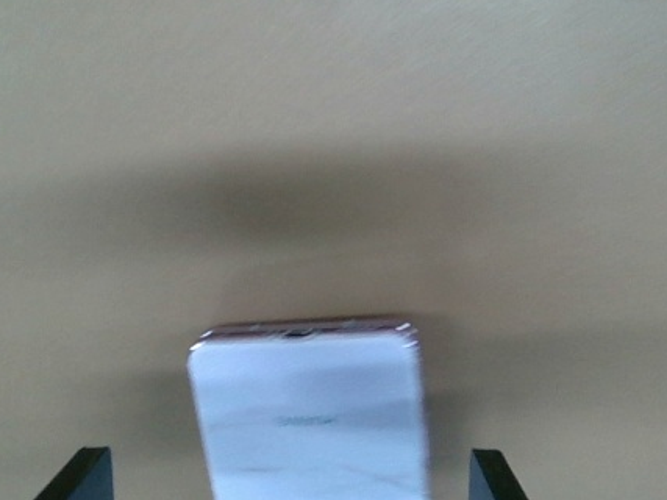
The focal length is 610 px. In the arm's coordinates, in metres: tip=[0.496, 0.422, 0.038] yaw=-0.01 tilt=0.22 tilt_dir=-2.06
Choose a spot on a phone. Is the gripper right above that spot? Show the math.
Phone: pixel (313, 439)
Where the gripper would land: (301, 424)
Error right in the picture ≈ 0.003 m
Error up in the picture ≈ -0.005 m
Picture right, in the arm's axes = (cos(yaw), sin(yaw)) = (cos(-0.01), sin(-0.01)) = (1.000, -0.010)
Picture up, in the arm's axes = (-sin(yaw), cos(yaw)) = (0.010, 1.000)
Move = error right × picture right + error up × picture up = 0.003 × (1.000, -0.010) + (-0.005) × (0.010, 1.000) = (0.003, -0.005) m
Target = tip + move = (0.496, 0.422) + (0.003, -0.005) = (0.499, 0.417) m
Distance to move = √(0.003² + (-0.005)²) = 0.006 m
Lined up (within 0.02 m)? 0.006 < 0.02, so yes
